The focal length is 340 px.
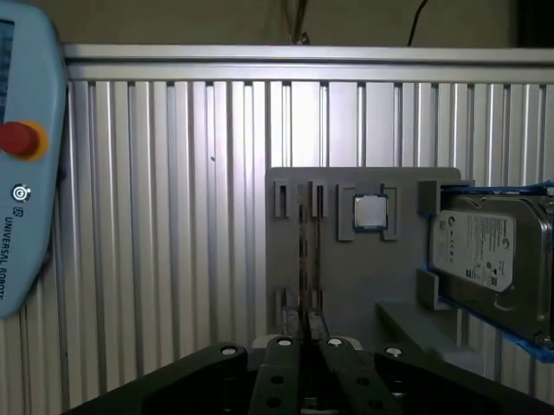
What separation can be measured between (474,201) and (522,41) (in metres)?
1.169

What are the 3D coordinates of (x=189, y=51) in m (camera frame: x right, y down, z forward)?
(-0.090, -0.162, 0.344)

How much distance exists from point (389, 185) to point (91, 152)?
306 mm

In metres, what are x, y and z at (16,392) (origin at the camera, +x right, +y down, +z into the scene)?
(-0.276, 0.192, 0.359)

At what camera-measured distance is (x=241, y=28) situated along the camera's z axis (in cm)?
103.6

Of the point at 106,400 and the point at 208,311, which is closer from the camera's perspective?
the point at 106,400

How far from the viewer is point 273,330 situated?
358 mm

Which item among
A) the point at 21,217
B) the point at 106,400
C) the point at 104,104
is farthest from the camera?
the point at 104,104

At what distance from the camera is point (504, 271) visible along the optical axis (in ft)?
0.817

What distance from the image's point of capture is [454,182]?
31.8 centimetres

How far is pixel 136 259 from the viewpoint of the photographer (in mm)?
357

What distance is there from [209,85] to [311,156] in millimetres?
128

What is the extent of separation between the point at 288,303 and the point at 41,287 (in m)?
0.258

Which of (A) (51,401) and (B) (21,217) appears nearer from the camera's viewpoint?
(B) (21,217)

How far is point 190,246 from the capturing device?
0.357 metres

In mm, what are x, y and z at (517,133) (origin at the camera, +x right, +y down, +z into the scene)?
(259, -85, 366)

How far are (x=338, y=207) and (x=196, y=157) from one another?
0.505 ft

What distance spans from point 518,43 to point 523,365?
113.8cm

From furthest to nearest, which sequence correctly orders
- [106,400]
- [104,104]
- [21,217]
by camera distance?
[104,104], [21,217], [106,400]

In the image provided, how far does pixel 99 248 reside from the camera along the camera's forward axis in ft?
1.169

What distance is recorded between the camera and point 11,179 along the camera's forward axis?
0.314 metres

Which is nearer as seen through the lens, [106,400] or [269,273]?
[106,400]

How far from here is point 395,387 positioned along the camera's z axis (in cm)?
10.0
